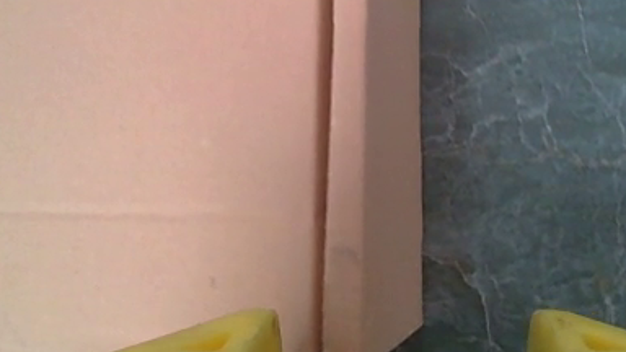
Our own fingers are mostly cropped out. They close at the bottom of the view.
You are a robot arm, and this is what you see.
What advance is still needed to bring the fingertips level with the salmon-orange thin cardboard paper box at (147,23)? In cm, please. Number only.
4.4

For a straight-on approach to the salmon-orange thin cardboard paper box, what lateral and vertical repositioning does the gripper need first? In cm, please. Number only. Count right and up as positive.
(-4.8, +3.4)

